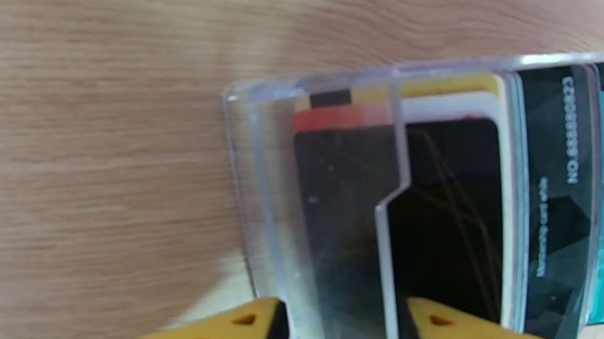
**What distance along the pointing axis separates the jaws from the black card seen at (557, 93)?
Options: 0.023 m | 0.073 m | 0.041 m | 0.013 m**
0.023 m

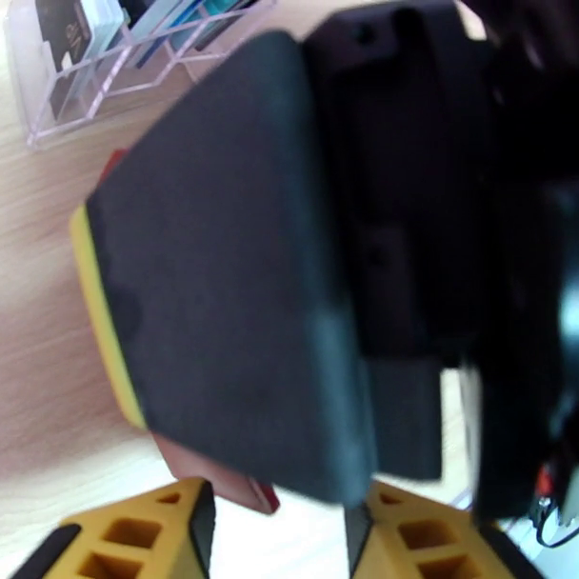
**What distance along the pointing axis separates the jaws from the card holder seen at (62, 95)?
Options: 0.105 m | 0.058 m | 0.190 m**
0.105 m

